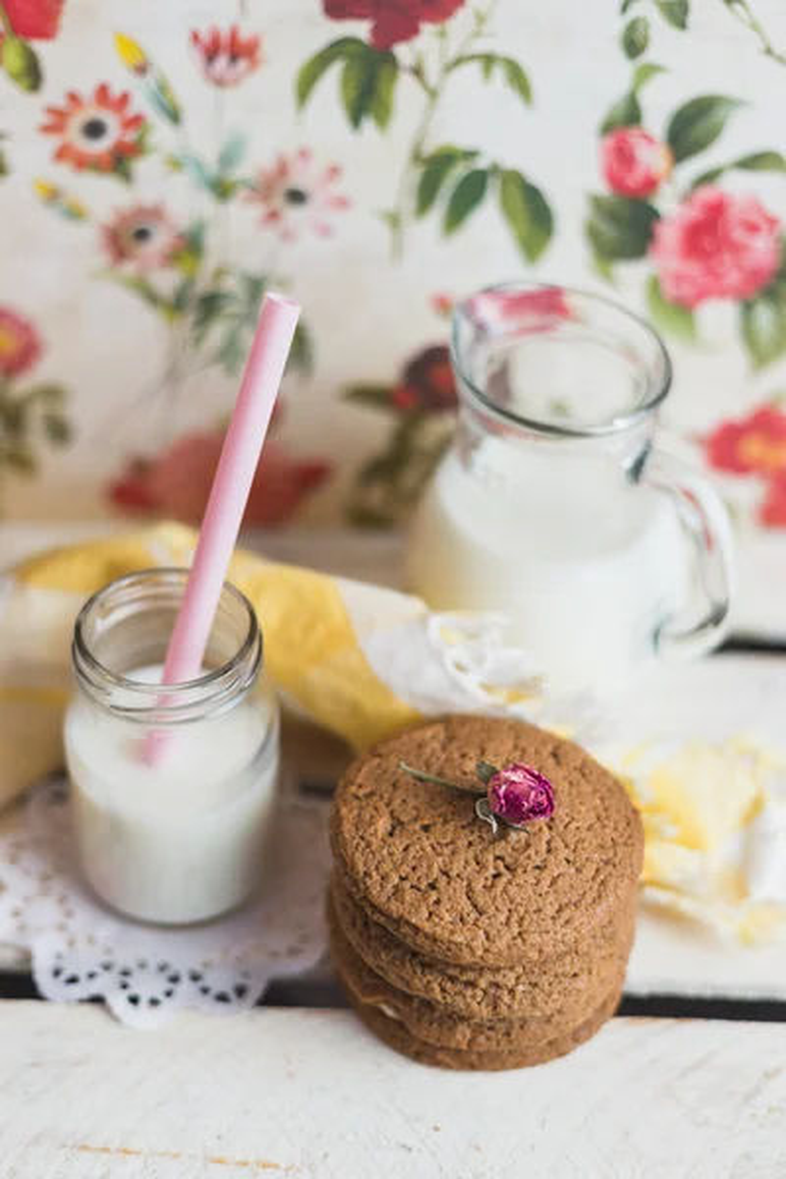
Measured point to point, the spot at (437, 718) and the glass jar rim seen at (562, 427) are 10.0 centimetres apart.
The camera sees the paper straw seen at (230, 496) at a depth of 64.0 centimetres.
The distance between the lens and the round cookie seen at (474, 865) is 64.4 centimetres.
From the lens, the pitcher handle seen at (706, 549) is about 73.1 centimetres away.
